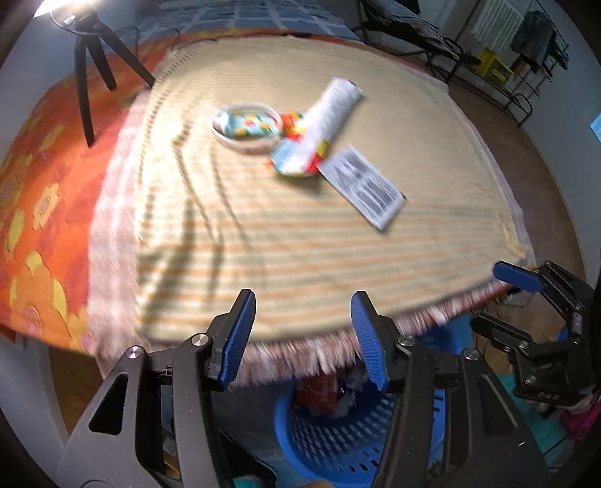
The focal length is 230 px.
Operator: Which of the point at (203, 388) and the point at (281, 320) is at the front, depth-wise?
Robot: point at (203, 388)
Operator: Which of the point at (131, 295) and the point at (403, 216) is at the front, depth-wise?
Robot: point at (131, 295)
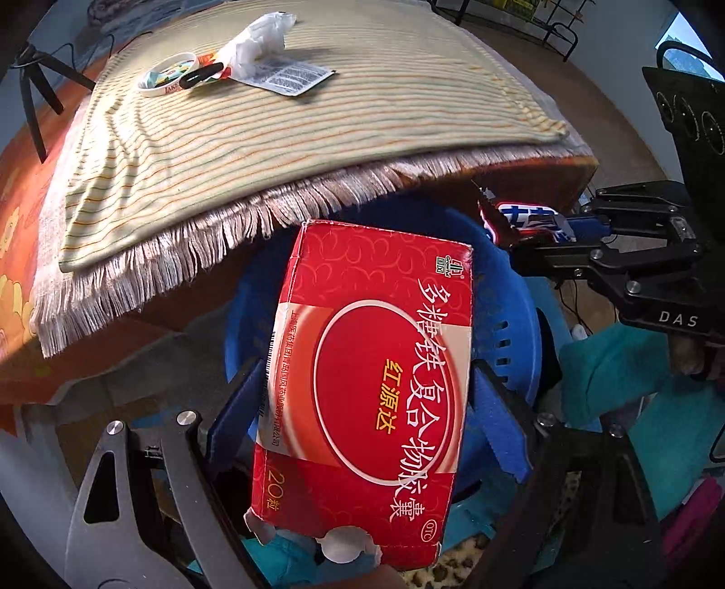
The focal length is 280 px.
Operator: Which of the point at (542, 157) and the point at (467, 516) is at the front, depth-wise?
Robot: point at (542, 157)
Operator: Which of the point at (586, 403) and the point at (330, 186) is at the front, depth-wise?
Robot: point at (330, 186)
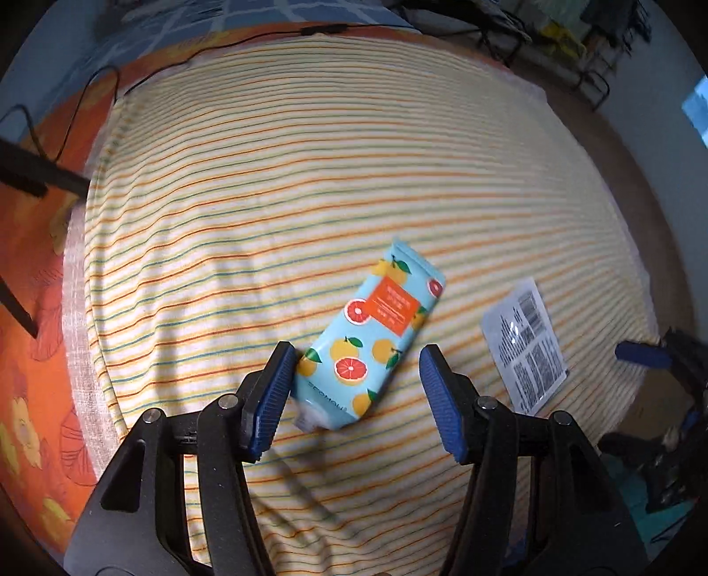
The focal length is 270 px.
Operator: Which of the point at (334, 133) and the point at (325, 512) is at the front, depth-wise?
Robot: point at (325, 512)
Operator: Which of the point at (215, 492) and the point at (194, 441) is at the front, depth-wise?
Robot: point at (215, 492)
